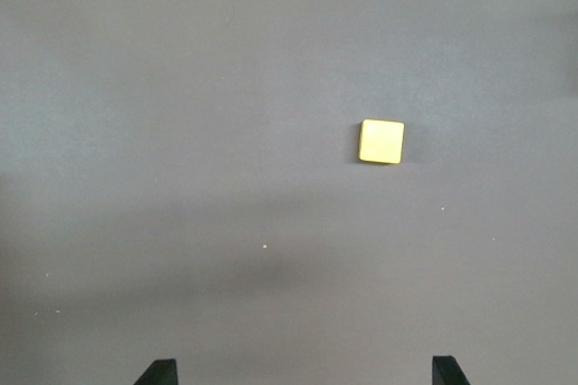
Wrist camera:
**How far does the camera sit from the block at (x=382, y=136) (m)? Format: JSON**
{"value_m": 0.524}

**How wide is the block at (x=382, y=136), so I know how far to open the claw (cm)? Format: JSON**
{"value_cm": 5.0}

